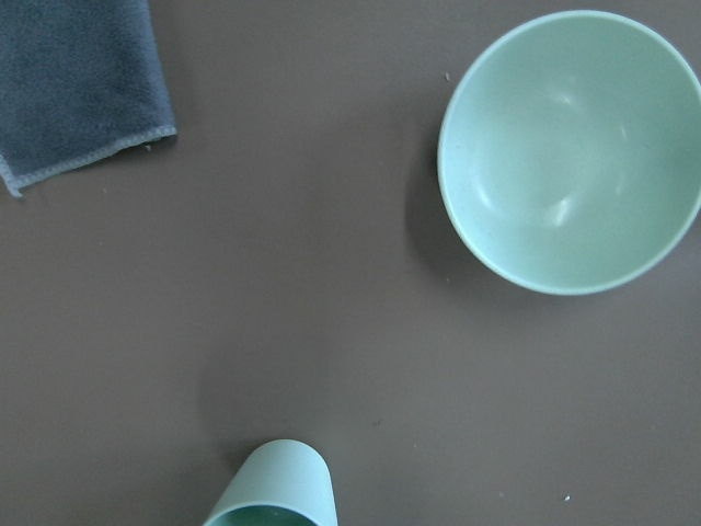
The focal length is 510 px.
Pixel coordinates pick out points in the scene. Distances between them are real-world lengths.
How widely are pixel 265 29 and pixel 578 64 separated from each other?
17.3cm

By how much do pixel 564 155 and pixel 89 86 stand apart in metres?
0.27

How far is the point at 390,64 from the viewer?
29.3cm

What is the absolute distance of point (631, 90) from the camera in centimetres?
26.4

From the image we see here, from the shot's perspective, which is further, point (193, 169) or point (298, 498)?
point (193, 169)

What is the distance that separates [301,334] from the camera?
0.32m

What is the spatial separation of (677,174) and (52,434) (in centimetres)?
39.9

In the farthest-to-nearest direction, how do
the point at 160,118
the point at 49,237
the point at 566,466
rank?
the point at 566,466 → the point at 49,237 → the point at 160,118

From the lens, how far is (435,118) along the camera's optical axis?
298mm

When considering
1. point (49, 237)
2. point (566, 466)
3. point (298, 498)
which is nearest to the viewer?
point (298, 498)

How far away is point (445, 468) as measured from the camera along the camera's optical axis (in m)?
0.33

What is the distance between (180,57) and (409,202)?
157 mm

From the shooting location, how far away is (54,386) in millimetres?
321

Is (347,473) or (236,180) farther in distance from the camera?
(347,473)

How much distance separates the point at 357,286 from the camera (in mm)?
312

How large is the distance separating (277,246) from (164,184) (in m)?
0.08

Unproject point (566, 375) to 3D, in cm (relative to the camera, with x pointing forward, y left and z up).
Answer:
(32.0, -13.6, -7.2)

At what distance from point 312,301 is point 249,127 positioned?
111 millimetres

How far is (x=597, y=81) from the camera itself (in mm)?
269

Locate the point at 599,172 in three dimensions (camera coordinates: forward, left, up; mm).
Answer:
(285, -140, 50)

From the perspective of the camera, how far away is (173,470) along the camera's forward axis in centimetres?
32.9

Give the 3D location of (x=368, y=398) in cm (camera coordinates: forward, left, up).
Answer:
(32.3, -1.1, -8.7)

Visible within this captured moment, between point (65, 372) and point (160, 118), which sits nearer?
point (160, 118)
